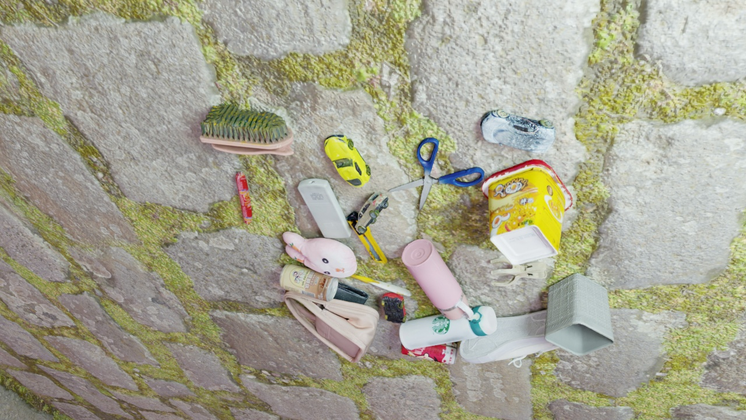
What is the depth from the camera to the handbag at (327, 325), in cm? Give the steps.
Opposite edges: (284, 300), (377, 324)
True size parallel to the image plane ~ 22.3 cm
Apparent size = sqrt((377 - 284)**2 + (324 - 300)**2) = 96 px
Focal length ~ 530 px
Distance = focal length * true size / apparent size = 530 * 22.3 / 96 = 123.1 cm
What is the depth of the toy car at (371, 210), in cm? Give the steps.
Opposite edges: (384, 194), (355, 230)
True size parallel to the image plane ~ 8.2 cm
Apparent size = sqrt((384 - 355)**2 + (230 - 194)**2) = 46 px
Distance = focal length * true size / apparent size = 530 * 8.2 / 46 = 94.5 cm
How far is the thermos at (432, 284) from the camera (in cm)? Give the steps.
Opposite edges: (416, 240), (470, 319)
True size parallel to the image plane ~ 18.6 cm
Apparent size = sqrt((470 - 416)**2 + (319 - 240)**2) = 96 px
Distance = focal length * true size / apparent size = 530 * 18.6 / 96 = 102.7 cm
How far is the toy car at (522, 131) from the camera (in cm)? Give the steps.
Opposite edges: (480, 123), (554, 139)
True size parallel to the image plane ~ 10.7 cm
Apparent size = sqrt((554 - 480)**2 + (139 - 123)**2) = 76 px
Distance = focal length * true size / apparent size = 530 * 10.7 / 76 = 74.6 cm
